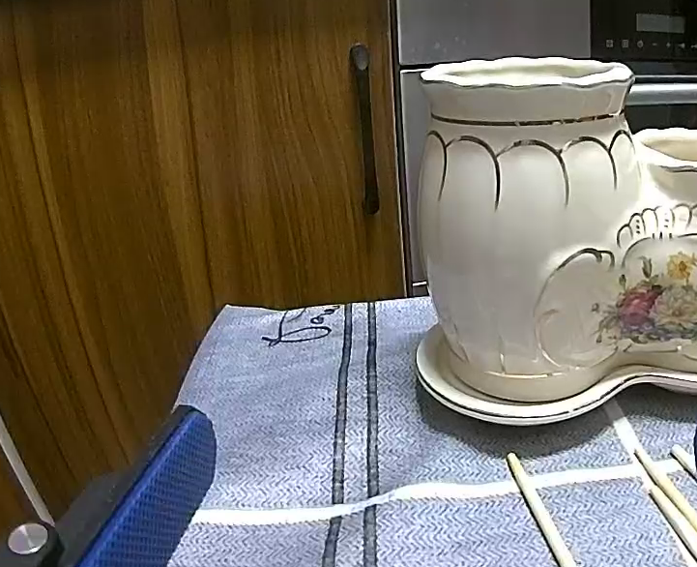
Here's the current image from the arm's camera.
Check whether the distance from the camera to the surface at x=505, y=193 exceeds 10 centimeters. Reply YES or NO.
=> YES
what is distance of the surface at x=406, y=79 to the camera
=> approx. 51.0 centimeters
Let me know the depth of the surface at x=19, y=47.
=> approx. 43.7 centimeters
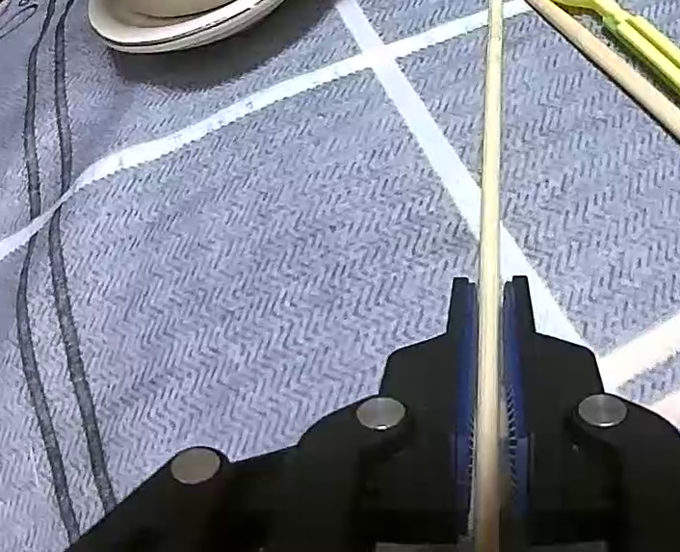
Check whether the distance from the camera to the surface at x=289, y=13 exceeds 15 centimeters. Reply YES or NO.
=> YES
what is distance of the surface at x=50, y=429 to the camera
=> approx. 14.5 centimeters
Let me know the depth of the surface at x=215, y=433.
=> approx. 13.4 centimeters
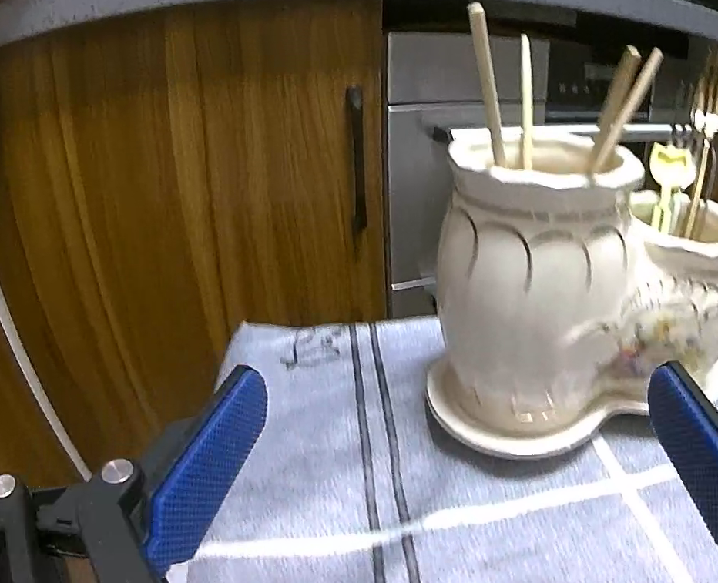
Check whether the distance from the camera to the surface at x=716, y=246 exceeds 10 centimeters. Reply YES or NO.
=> YES
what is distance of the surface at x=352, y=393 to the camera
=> approx. 28.6 centimeters
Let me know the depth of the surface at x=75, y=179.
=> approx. 41.1 centimeters
